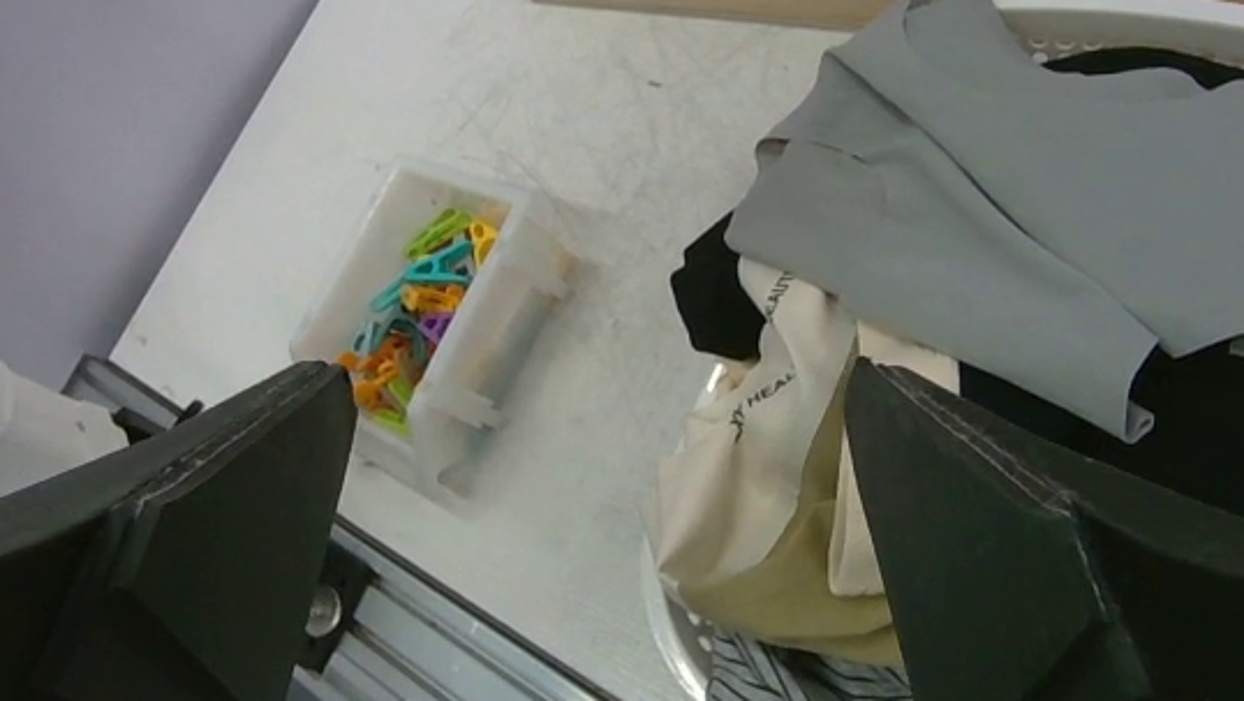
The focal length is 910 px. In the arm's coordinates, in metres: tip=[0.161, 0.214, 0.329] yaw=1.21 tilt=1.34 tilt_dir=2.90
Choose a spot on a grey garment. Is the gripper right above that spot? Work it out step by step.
Grey garment: at (1048, 225)
Spot straight below the gripper: (841, 530)
Gap right in the picture ≈ 0.083 m
Gap up in the picture ≈ 0.097 m
Picture right, in the arm's axes = (cos(yaw), sin(yaw)) = (cos(1.21), sin(1.21)) = (0.353, 0.936)
Picture up, in the arm's axes = (-sin(yaw), cos(yaw)) = (-0.936, 0.353)
Move = gap right × picture right + gap up × picture up = 0.083 × (0.353, 0.936) + 0.097 × (-0.936, 0.353) = (-0.061, 0.112) m
Target = tip + move = (0.161, 0.214) + (-0.061, 0.112) = (0.100, 0.326) m
Distance to move = √((-0.061)² + 0.112²) = 0.128 m
Lined up (within 0.02 m)? 0.128 ≥ 0.02, so no
